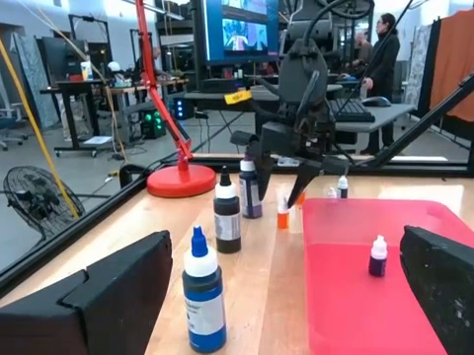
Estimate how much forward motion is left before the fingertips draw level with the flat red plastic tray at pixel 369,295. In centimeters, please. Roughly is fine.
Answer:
Roughly 20 cm.
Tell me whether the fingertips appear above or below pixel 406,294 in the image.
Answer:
Above.
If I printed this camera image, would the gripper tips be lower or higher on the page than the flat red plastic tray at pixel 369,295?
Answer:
Higher.
